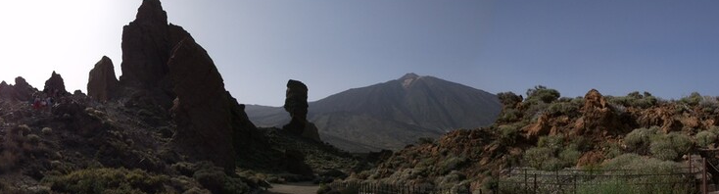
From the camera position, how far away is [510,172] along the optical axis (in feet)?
74.3

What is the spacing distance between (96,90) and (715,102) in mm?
55152

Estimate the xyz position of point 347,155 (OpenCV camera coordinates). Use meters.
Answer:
(-1.61, 7.68, 75.55)

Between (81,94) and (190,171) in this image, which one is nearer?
(190,171)

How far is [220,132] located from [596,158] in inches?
968

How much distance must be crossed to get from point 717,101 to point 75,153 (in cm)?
3145

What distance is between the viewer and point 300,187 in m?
42.2

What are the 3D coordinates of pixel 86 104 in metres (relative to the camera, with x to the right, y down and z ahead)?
(-19.49, 0.53, 41.11)

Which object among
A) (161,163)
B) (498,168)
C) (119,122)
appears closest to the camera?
(498,168)

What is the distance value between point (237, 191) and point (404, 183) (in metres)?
8.79

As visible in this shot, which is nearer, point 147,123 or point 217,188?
point 217,188

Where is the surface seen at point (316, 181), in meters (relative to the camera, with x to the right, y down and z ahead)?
(-3.60, 7.16, 48.46)

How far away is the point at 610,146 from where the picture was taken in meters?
23.5

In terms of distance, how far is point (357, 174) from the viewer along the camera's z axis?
46.1 m

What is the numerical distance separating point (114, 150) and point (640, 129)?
25.1 m

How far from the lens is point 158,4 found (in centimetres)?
5886

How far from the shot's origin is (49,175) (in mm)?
20984

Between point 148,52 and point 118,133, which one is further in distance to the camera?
point 148,52

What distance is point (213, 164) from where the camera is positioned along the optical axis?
35.4 meters

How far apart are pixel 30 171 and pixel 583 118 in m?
23.4

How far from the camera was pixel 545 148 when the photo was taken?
25330mm

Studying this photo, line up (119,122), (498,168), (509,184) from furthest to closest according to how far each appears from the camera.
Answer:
(119,122), (498,168), (509,184)

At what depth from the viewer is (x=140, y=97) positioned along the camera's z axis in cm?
5143
